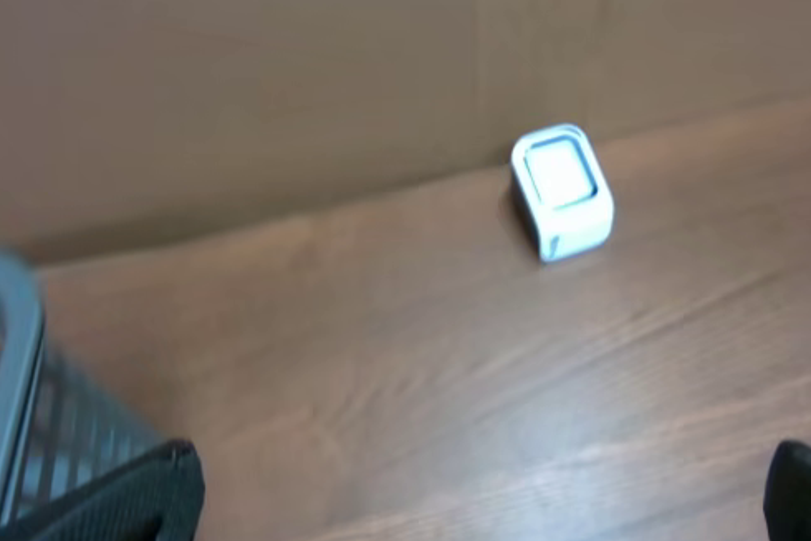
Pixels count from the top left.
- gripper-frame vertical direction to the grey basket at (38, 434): down
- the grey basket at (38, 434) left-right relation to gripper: left
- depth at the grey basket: 11.1 in
